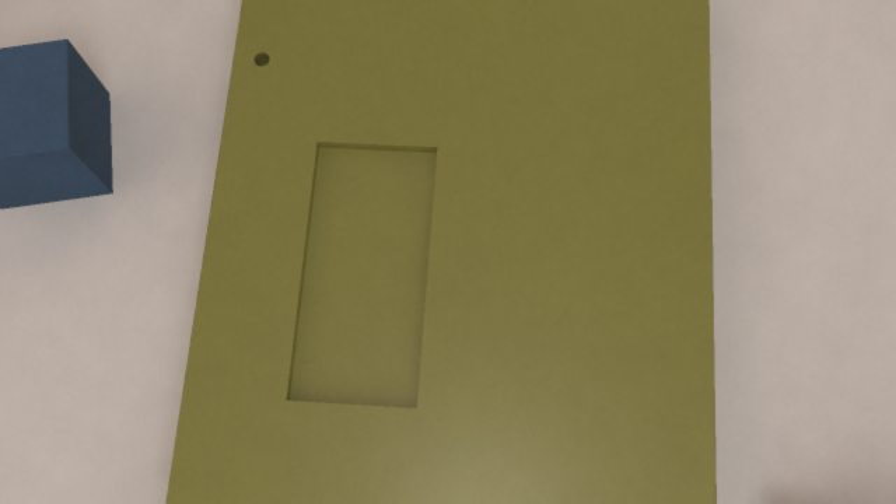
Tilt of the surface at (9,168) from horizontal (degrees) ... 90 degrees
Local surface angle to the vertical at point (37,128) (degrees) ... 90 degrees
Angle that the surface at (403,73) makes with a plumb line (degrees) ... 90 degrees
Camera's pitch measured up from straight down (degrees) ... 19 degrees
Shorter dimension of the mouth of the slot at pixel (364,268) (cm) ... 3 cm
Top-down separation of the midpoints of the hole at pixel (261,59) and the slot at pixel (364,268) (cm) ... 7 cm
